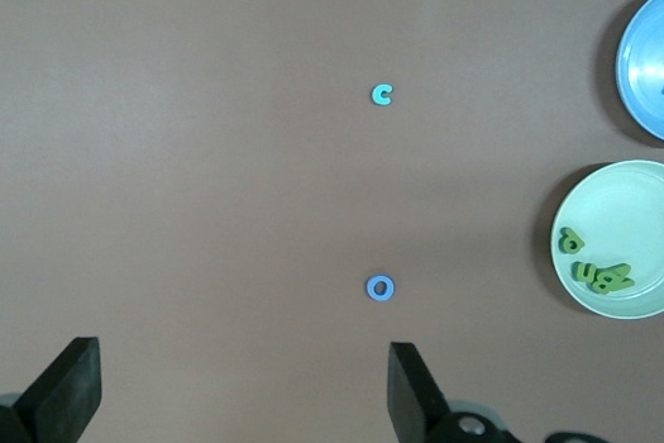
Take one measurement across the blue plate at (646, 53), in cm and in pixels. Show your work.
Real size: about 15.2 cm
Edge pixels: (646, 1), (646, 129)
Apparent size = 129 - 1 = 128 px
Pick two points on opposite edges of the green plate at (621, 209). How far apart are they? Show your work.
Real size: about 19.3 cm
Edge pixels: (614, 163), (614, 317)
Apparent size = 317 - 163 = 154 px
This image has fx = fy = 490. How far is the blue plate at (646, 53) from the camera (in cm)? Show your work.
Distance from the camera = focal length * real size / apparent size = 490 * 15.2 / 128 = 58.2 cm
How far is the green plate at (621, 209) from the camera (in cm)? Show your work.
Distance from the camera = focal length * real size / apparent size = 490 * 19.3 / 154 = 61.4 cm
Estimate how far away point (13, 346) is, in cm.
63.7
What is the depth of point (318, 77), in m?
0.607
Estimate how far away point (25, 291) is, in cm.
63.1
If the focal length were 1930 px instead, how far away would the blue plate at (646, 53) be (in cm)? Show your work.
Distance from the camera = focal length * real size / apparent size = 1930 * 15.2 / 128 = 229.2 cm
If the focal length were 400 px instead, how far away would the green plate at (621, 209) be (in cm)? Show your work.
Distance from the camera = focal length * real size / apparent size = 400 * 19.3 / 154 = 50.1 cm
